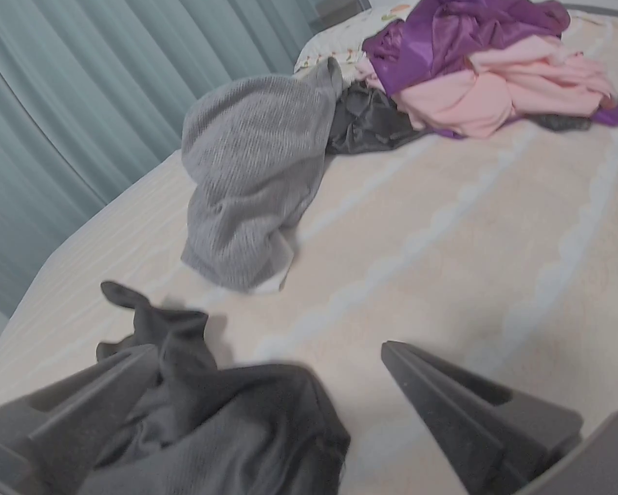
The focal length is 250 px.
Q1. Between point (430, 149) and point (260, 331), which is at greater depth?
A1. point (430, 149)

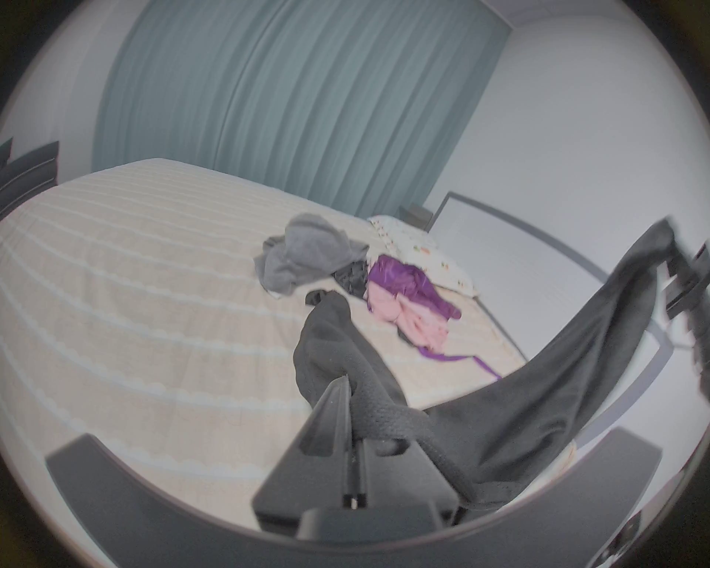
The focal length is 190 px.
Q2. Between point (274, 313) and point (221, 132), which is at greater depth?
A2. point (221, 132)

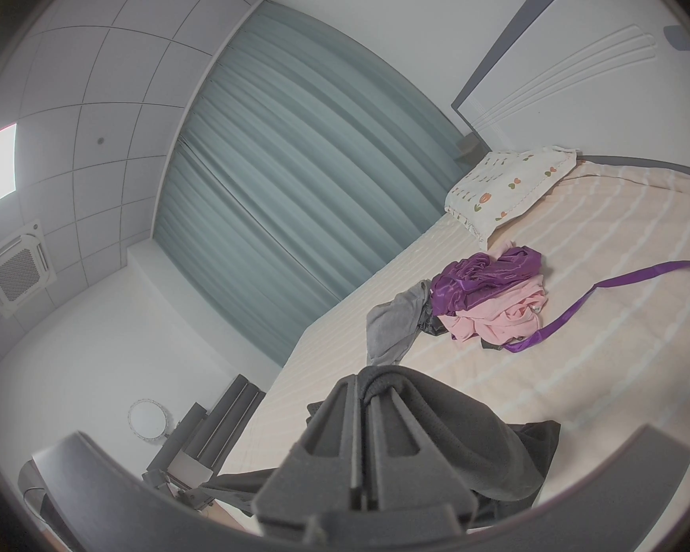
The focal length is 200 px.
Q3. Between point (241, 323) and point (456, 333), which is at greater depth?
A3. point (241, 323)

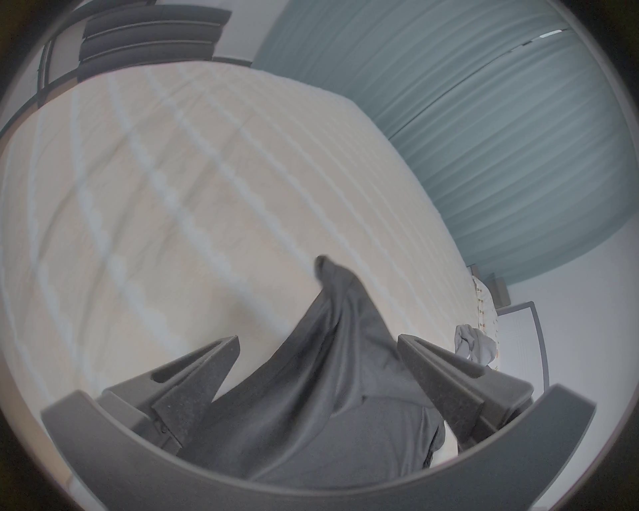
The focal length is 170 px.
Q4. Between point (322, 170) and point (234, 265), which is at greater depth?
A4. point (322, 170)

